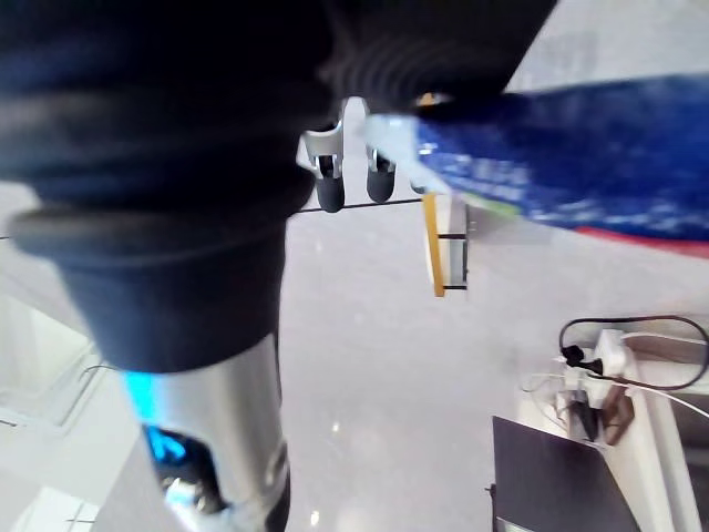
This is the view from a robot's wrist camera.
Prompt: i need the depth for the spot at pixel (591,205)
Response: 3.2 inches.

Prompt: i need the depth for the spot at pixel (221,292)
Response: 3.1 inches.

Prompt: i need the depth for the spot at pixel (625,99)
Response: 2.7 inches.

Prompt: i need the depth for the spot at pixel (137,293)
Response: 2.8 inches.

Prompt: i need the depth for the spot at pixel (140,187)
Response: 2.4 inches.

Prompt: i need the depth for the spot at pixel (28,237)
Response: 2.6 inches.

